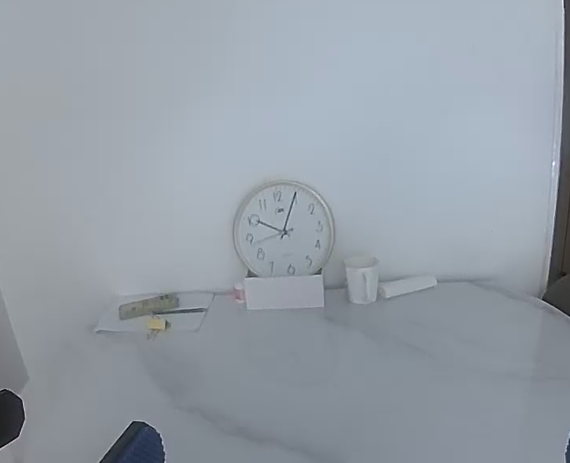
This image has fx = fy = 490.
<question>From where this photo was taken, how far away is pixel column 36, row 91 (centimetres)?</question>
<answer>Its depth is about 118.3 cm.</answer>
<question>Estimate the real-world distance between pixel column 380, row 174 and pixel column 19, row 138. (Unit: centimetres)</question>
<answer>About 99.3 cm, straight-line.</answer>
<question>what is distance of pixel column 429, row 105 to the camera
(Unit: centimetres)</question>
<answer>I'd say 114.4 cm.</answer>
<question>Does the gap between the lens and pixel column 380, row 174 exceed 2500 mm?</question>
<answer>No</answer>
